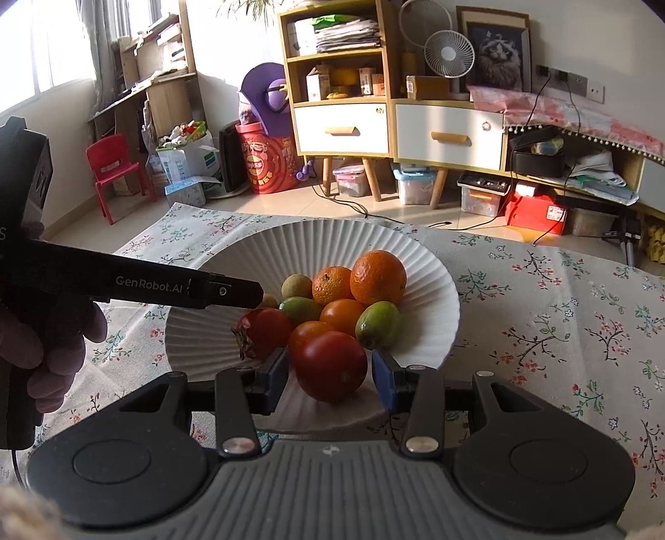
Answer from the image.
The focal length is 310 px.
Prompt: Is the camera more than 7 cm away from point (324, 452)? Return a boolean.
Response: false

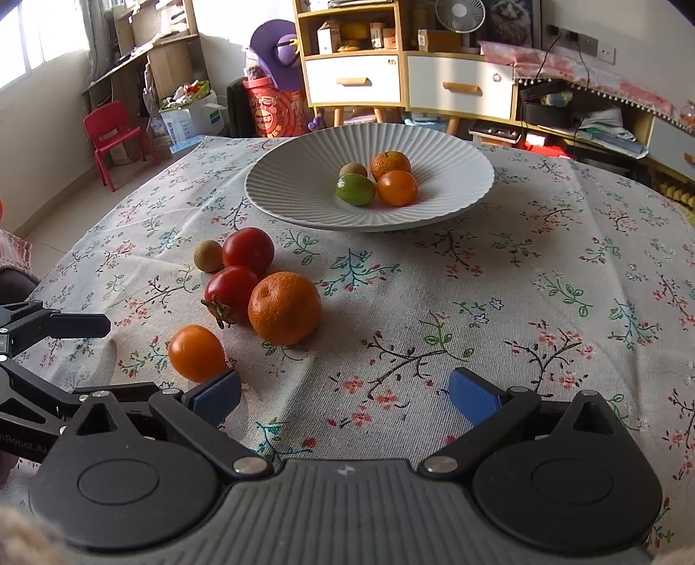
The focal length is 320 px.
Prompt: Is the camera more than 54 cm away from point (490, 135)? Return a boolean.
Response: true

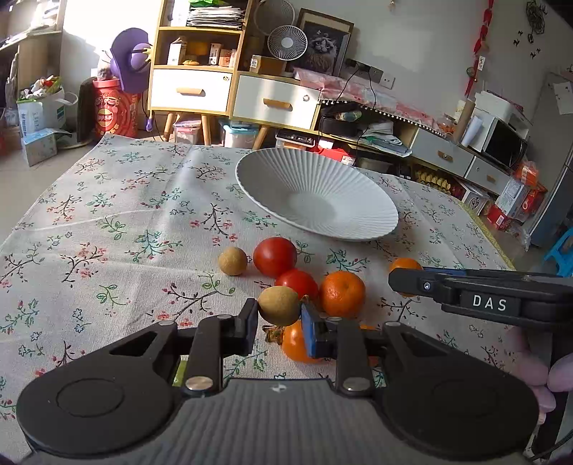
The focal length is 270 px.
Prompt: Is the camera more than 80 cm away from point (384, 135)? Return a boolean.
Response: true

